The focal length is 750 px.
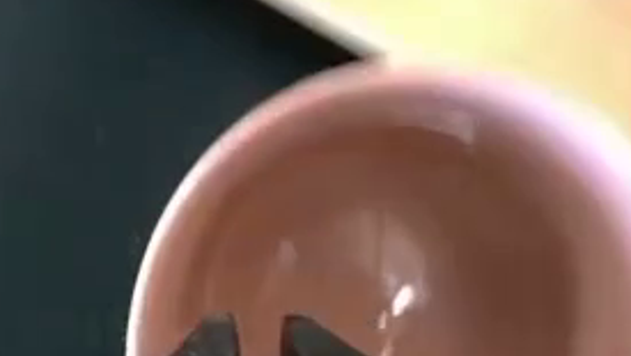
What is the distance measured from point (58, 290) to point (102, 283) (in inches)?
0.52

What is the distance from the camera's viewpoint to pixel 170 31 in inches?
8.50

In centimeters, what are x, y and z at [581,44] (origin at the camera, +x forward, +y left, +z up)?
(17.2, -5.6, 2.8)

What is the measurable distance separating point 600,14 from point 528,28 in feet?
0.049

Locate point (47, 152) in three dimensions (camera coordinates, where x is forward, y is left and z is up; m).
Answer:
(0.210, 0.079, 0.008)

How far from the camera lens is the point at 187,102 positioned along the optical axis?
0.214 m

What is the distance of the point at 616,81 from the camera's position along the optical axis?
17.2cm

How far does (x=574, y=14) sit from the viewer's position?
0.173 meters

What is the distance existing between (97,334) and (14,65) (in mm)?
84

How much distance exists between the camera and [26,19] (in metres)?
0.215

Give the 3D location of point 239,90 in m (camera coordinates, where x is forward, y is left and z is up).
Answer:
(0.214, 0.022, 0.025)

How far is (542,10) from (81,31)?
125 mm

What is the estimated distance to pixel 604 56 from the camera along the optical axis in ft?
0.566

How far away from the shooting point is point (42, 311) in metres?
0.205

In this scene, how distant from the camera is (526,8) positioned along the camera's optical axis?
17.3cm

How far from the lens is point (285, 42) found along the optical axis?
0.217m
